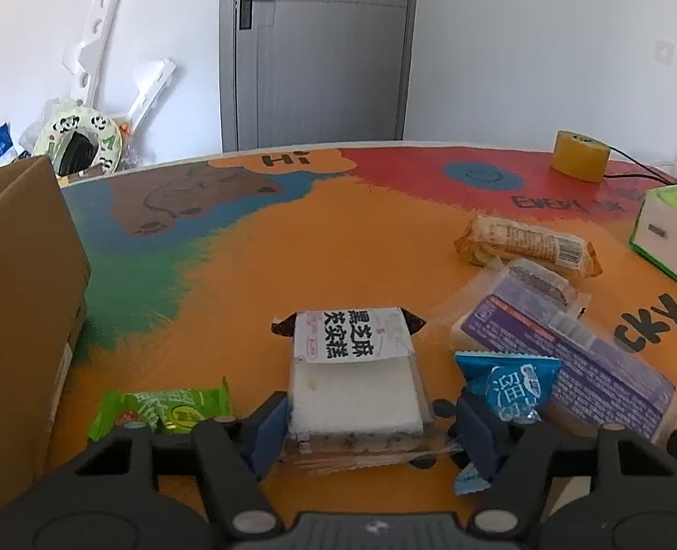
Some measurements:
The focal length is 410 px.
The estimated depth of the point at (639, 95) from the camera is 66.7 centimeters.
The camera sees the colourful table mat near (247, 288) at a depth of 24.2 centimeters.
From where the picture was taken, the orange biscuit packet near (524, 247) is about 24.9 centimeters away.
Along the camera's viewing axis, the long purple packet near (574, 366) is 15.2 centimeters out.
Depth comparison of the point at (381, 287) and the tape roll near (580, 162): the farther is the tape roll near (580, 162).
